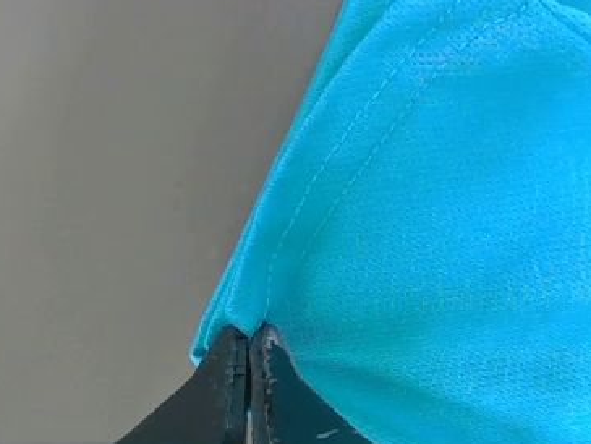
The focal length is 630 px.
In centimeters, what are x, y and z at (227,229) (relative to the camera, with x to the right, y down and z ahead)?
(-1.8, 0.2, 16.8)

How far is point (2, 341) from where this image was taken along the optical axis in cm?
18.0

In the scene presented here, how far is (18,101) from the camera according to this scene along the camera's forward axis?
0.576ft

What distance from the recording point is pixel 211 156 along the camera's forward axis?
0.17 m

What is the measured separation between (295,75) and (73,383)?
0.11 metres

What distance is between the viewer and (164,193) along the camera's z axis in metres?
0.17

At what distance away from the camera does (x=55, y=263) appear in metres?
0.18

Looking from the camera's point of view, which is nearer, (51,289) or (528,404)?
(528,404)

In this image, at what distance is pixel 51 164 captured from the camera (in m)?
0.17

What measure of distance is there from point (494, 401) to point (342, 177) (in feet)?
0.21

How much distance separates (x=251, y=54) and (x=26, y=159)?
71 mm

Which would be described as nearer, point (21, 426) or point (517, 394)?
point (517, 394)

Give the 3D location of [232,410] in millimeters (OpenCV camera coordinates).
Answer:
(-9, 28, 92)

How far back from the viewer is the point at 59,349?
0.18 m

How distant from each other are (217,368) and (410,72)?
0.08 meters

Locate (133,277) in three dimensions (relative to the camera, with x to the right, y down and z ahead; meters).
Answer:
(-0.045, 0.016, 0.173)

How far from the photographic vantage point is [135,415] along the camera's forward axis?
174 millimetres

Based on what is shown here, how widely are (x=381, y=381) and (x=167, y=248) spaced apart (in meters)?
0.07

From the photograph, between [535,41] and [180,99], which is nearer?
[535,41]

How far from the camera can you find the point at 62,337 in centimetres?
17.7

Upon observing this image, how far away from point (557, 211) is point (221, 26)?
0.09 metres
